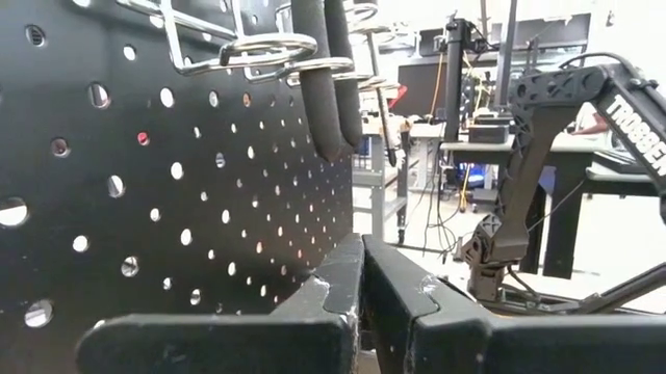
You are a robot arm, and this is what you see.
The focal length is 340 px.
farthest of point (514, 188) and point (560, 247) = point (560, 247)
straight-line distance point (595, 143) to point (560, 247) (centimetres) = 35.5
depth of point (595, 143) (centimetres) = 107.3
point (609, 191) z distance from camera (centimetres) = 100.3
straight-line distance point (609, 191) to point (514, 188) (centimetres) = 74.2
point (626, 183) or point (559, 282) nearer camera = point (559, 282)
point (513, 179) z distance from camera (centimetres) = 50.8
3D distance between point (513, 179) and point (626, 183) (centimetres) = 75.2
